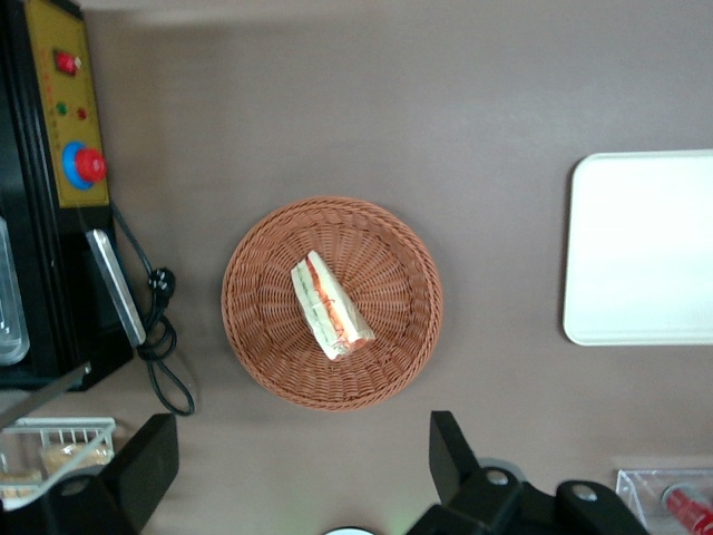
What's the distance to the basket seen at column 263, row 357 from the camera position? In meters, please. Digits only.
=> 0.610
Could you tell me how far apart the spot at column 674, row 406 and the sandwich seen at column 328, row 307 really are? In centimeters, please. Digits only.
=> 54.1
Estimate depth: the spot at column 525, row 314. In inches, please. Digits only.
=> 24.5
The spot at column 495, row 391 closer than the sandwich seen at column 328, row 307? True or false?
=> False
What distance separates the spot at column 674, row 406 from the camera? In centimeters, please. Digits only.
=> 63.7
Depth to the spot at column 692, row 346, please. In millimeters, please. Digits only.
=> 619
